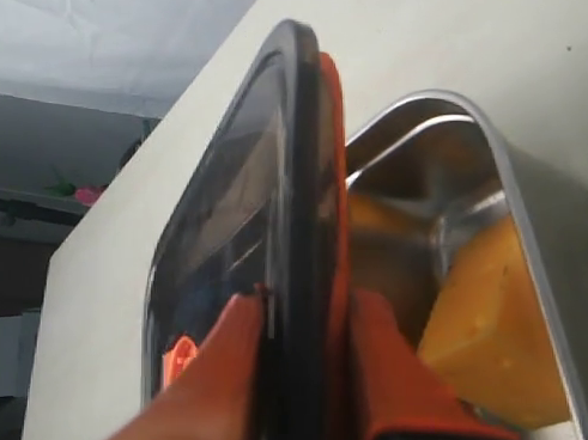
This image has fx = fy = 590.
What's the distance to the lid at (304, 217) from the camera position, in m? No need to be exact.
Depth: 0.09 m.
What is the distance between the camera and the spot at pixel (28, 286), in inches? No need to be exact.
74 in.
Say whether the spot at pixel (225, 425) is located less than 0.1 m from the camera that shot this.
yes
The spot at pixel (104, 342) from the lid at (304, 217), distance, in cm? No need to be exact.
Somewhere around 54 cm.
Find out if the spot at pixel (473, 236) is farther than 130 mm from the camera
yes
